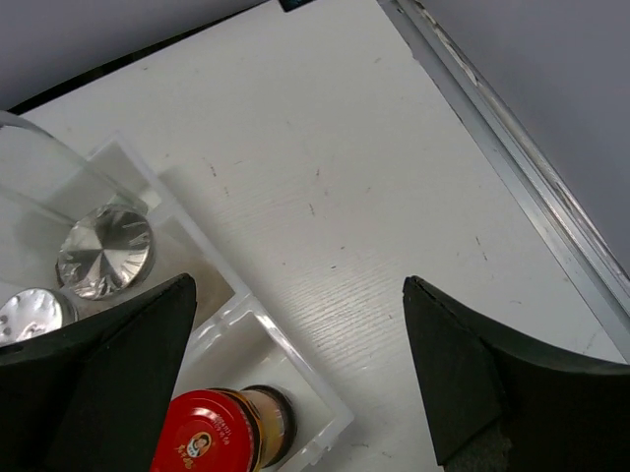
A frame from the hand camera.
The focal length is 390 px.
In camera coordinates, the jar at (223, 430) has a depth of 9 in.
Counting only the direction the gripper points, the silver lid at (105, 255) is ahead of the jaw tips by 3 in.
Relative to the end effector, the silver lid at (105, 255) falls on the left.
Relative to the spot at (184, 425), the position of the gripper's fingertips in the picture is higher.
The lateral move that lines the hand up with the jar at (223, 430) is 2 in to the left.
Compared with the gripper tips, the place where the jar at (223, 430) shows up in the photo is lower.
